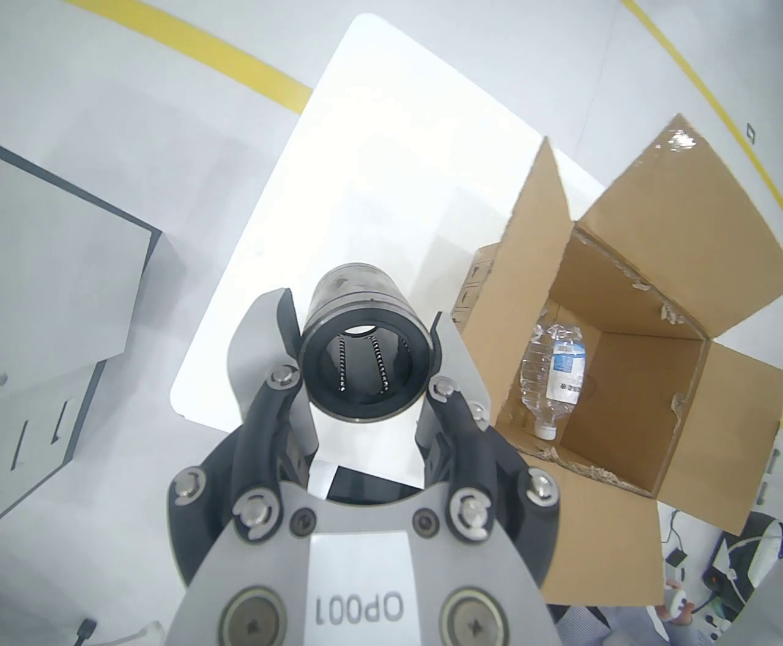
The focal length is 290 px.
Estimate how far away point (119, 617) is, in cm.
87.0
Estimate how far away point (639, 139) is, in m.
1.364
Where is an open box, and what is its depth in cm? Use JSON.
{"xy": [618, 287], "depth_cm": 35.5}
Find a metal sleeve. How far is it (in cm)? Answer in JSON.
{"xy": [361, 306], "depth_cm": 9.6}
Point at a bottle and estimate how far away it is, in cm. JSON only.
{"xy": [553, 374], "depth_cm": 43.0}
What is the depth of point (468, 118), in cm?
42.5
